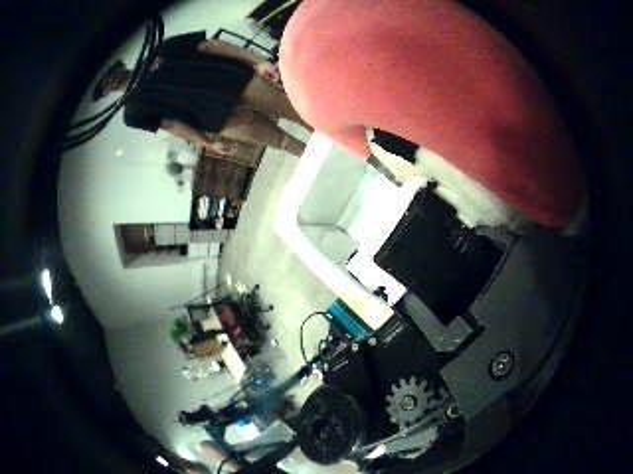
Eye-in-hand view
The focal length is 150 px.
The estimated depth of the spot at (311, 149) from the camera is 0.39 m.
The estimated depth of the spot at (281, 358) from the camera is 1.81 m.
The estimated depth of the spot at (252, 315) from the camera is 2.09 m.
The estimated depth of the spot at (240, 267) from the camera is 2.41 m.
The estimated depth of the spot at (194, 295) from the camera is 2.84 m.
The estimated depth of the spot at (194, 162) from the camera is 1.50 m.
